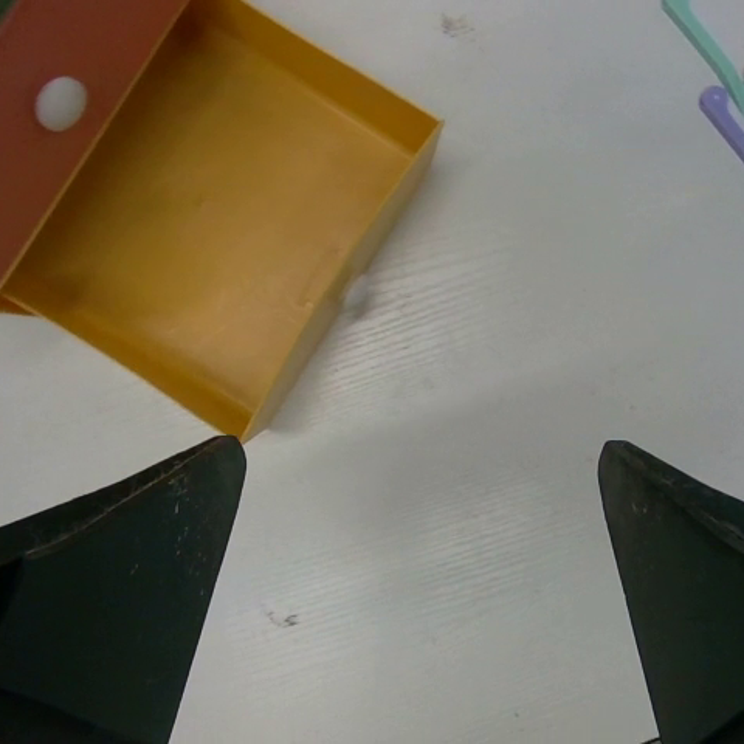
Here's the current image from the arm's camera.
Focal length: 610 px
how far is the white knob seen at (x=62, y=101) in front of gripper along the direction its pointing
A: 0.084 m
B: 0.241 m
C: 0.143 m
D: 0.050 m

C: 0.143 m

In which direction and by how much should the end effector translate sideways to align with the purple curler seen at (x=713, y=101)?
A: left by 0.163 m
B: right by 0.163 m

B: right by 0.163 m

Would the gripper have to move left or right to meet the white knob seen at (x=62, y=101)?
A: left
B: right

A: left

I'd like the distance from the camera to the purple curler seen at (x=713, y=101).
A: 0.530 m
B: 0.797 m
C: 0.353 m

C: 0.353 m

